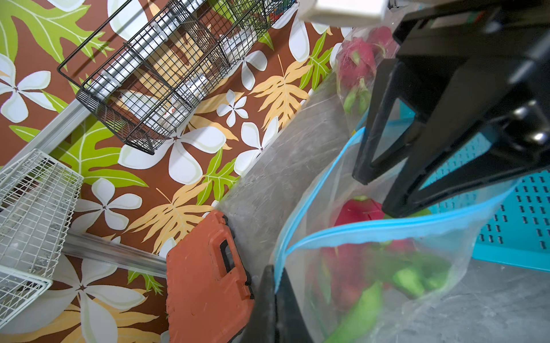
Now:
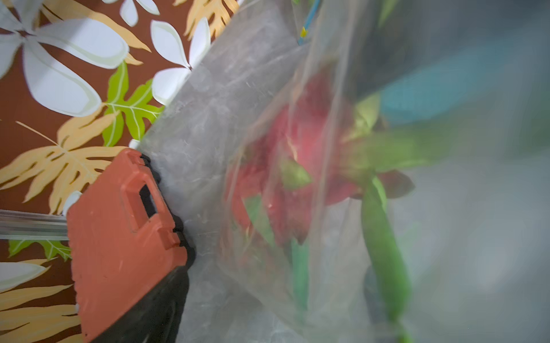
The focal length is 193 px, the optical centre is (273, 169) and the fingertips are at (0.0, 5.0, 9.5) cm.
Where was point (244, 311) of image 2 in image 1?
out of view
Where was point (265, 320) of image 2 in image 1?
out of view
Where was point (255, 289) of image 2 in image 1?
out of view
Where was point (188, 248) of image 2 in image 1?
[255, 300]
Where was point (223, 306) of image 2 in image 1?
out of view
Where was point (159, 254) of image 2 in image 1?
[237, 303]
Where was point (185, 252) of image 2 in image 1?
[254, 305]
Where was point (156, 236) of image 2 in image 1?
[235, 286]
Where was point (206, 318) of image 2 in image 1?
out of view
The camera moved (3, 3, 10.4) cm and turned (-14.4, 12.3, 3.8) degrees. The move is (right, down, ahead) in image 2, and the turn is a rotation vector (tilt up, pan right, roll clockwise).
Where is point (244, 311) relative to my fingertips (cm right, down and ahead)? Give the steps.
In image 1: out of view, so can't triangulate
Depth: about 27.0 cm
Right of the camera: about -4.2 cm
Down from the camera: about 18.6 cm
Offset = (right, down, depth) - fingertips = (-4.2, 18.6, 27.0) - (0.0, 5.0, 9.5) = (-4.2, 13.6, 17.5) cm
Between the fingers? no
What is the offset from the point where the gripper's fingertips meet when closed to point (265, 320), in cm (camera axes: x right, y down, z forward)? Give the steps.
In image 1: out of view, so can't triangulate
Depth: about 25.6 cm
Right of the camera: about -1.0 cm
Down from the camera: about 18.9 cm
Offset = (right, down, depth) - fingertips = (-1.0, 18.9, 25.6) - (0.0, 5.0, 9.5) = (-1.0, 13.9, 16.1) cm
Between the fingers? no
